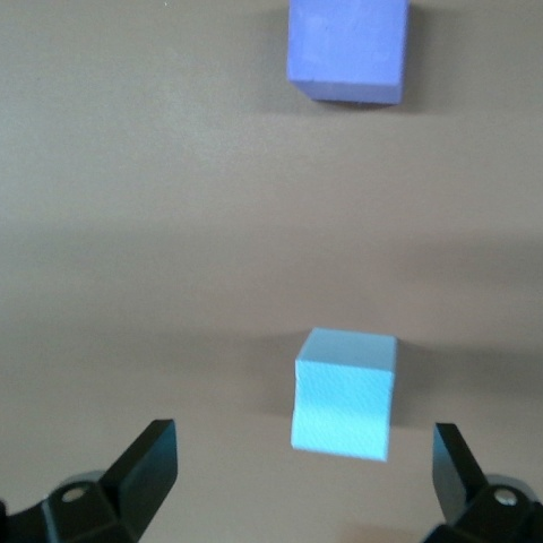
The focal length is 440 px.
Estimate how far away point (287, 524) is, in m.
0.366
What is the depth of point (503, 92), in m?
0.274
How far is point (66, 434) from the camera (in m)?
0.376
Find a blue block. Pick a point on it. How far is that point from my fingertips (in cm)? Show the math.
Where the fingertips would meet: at (308, 432), depth ~ 16.4 cm
Blue block: at (346, 55), depth ~ 22.8 cm
Forward = object depth - fingertip depth = 22.8 - 16.4 = 6.4 cm
Right of the fingertips ~ 1.6 cm
Down from the fingertips ~ -17.4 cm
Total distance = sqrt(forward**2 + right**2 + down**2) = sqrt(6.4**2 + 1.6**2 + (-17.4)**2) = 18.6 cm
